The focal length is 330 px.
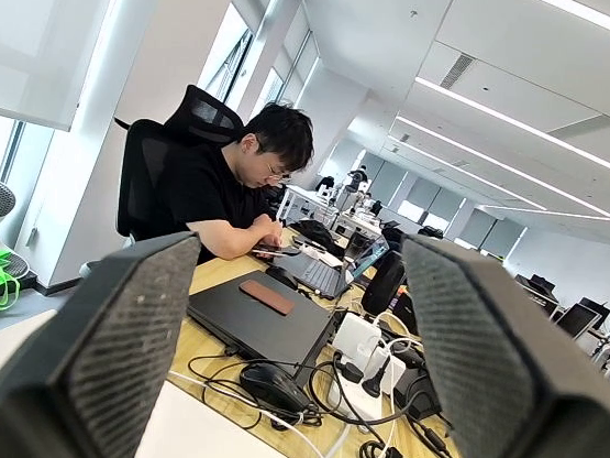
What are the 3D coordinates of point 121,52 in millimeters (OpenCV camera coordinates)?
(-675, -648, 1229)

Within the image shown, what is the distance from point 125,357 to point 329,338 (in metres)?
0.711

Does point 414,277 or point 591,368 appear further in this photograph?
point 414,277

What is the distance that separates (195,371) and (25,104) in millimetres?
1366

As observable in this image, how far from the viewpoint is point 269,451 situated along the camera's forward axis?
0.398 meters

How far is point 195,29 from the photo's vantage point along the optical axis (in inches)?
56.56

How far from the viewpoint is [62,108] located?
135.4 cm

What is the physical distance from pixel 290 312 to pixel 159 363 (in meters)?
0.688

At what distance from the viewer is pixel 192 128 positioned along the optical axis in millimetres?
1008

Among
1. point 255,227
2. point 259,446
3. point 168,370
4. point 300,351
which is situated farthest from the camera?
point 255,227

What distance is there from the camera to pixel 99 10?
1279mm

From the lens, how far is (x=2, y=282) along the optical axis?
1.244 m

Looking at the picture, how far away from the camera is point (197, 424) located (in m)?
0.388

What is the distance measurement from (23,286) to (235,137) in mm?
1125

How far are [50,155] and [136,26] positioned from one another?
624mm

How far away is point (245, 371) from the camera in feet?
1.622

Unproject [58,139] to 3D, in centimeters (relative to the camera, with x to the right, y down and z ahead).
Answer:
(-98.4, -35.7, 132.7)

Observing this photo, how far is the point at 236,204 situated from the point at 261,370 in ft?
2.081

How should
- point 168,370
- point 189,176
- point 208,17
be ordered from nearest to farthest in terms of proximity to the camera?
point 168,370 → point 189,176 → point 208,17

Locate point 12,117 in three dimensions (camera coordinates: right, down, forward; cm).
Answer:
(-111.2, -42.4, 125.4)

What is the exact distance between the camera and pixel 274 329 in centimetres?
64.4

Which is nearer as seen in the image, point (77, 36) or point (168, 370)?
point (168, 370)
